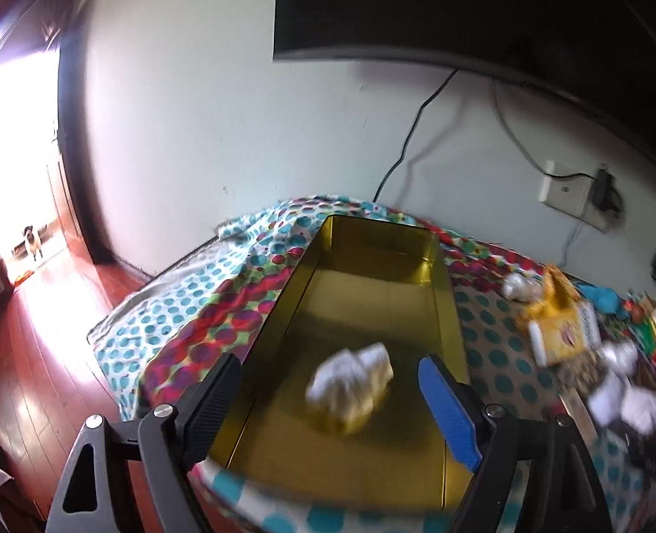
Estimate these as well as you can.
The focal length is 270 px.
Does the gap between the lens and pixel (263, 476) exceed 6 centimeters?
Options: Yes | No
Yes
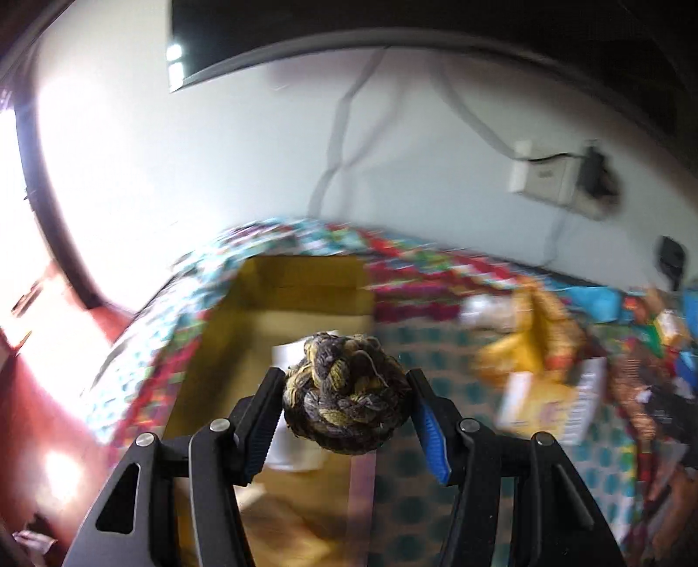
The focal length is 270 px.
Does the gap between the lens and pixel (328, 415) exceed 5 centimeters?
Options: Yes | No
Yes
